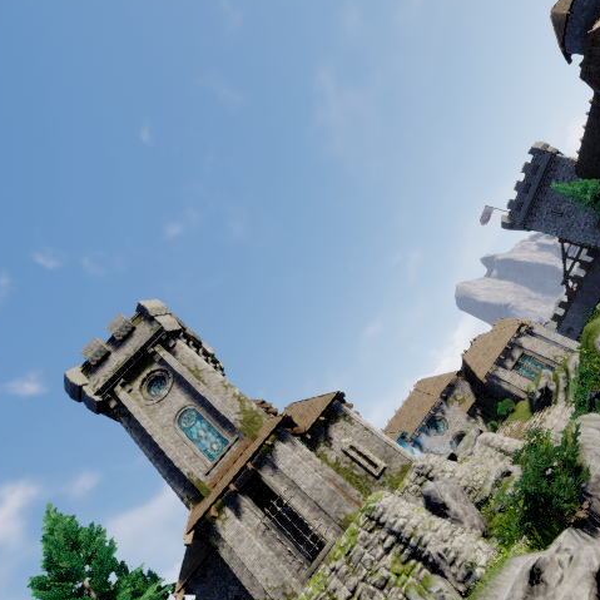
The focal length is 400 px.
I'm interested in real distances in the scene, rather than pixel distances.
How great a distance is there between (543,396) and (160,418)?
2638 centimetres

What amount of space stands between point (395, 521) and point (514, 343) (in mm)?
27357

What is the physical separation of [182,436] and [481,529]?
15.3 metres

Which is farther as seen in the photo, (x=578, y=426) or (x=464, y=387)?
(x=464, y=387)

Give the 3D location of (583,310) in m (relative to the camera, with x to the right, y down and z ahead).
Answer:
(39.45, 1.55, 53.59)

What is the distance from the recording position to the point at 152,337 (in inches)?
1035

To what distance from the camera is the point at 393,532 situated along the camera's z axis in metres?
14.7

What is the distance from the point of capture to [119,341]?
2686 cm

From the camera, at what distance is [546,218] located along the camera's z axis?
54.8 meters

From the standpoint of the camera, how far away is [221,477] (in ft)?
63.9

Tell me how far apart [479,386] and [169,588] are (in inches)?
1192

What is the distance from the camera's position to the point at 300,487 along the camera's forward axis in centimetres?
1773

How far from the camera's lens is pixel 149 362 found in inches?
1017

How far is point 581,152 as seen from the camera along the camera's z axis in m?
38.0

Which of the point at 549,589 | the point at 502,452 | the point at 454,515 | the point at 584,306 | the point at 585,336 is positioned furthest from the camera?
the point at 584,306

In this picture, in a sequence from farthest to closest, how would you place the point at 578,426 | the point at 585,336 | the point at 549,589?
the point at 585,336, the point at 578,426, the point at 549,589

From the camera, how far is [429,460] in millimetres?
18797

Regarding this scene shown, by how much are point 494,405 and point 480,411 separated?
172 cm

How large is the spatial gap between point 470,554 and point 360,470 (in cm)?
784

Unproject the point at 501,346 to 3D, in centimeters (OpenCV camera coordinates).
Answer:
(1896, 446, 3634)

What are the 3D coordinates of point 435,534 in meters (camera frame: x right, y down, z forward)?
(4.97, 8.63, 13.86)

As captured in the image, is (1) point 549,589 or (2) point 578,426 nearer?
(1) point 549,589

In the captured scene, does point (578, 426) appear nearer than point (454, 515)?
Yes
